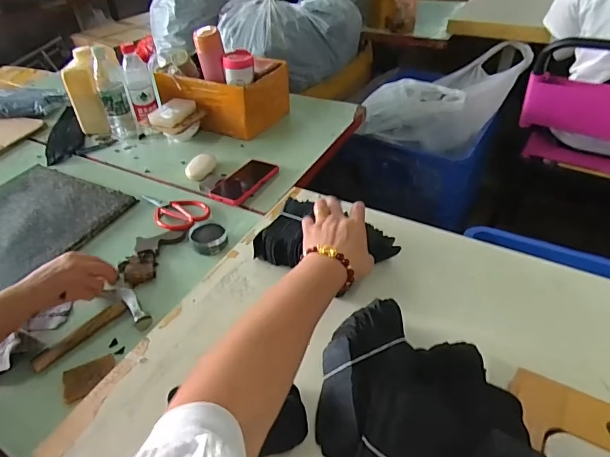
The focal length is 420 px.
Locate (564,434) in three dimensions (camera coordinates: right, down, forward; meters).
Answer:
(0.242, 0.194, 0.416)

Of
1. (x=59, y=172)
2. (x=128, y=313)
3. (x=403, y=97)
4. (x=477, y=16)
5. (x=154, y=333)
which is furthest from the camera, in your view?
(x=477, y=16)

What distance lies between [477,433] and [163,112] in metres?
0.913

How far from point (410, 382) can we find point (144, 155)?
33.89 inches

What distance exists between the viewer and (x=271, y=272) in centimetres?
62.1

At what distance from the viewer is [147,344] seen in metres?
0.523

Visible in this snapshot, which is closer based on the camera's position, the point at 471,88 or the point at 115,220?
the point at 115,220

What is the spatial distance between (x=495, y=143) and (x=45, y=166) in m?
1.539

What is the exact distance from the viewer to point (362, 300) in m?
0.573

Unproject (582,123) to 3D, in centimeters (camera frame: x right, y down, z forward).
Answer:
(76.4, -29.3, 123.4)

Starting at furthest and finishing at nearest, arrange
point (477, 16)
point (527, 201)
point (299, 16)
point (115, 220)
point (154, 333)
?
point (477, 16) > point (527, 201) > point (299, 16) > point (115, 220) > point (154, 333)

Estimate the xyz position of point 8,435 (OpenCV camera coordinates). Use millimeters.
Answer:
(-394, 276, 525)

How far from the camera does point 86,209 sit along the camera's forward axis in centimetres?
81.9

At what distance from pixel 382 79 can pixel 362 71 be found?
0.151 m

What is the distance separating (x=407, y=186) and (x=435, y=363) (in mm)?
965

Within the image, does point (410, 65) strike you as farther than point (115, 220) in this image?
Yes

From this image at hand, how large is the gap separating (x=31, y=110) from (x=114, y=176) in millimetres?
501

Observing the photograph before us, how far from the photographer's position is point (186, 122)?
0.998 metres

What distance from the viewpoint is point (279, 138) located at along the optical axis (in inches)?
42.11

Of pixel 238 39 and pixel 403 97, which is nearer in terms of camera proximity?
pixel 403 97

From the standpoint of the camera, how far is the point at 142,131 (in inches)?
42.76

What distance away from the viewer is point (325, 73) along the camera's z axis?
141.6cm

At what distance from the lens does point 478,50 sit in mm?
1582
